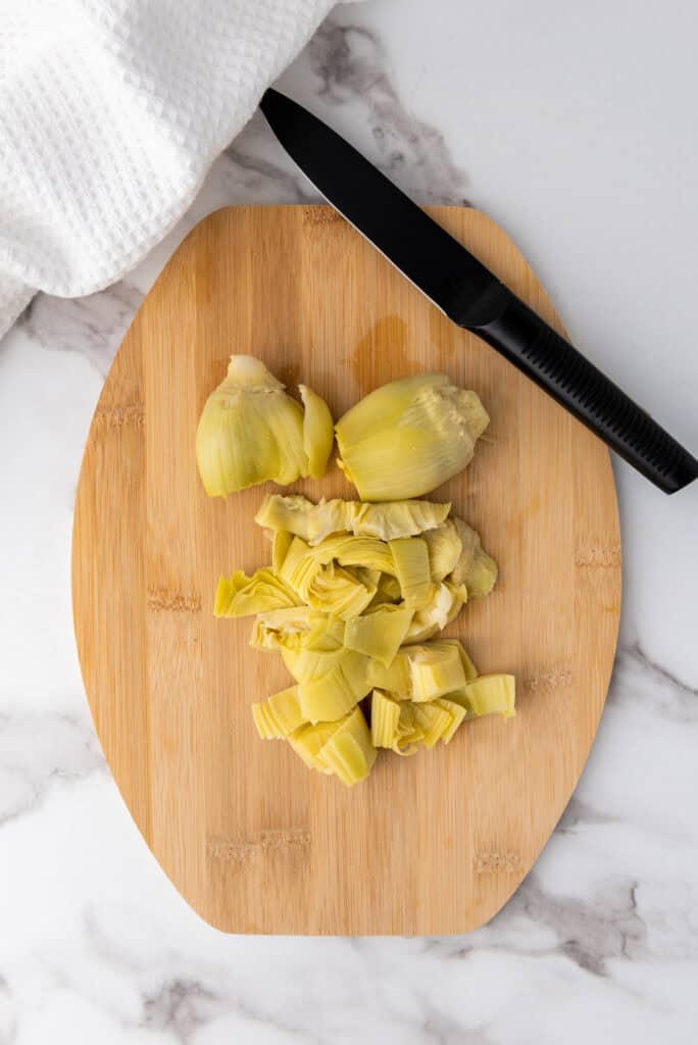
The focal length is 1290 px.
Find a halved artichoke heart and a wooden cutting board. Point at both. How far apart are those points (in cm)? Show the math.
Halved artichoke heart: at (408, 437), depth: about 48.7 cm
Wooden cutting board: at (208, 665), depth: about 51.6 cm
Offset across the image: about 11.9 cm
Depth offset = 51.6 - 48.7 = 2.9 cm
Total distance = sqrt(offset across the image^2 + depth offset^2) = sqrt(11.9^2 + 2.9^2) = 12.2 cm
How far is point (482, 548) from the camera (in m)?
0.513
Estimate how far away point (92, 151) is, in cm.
48.3
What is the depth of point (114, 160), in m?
0.483
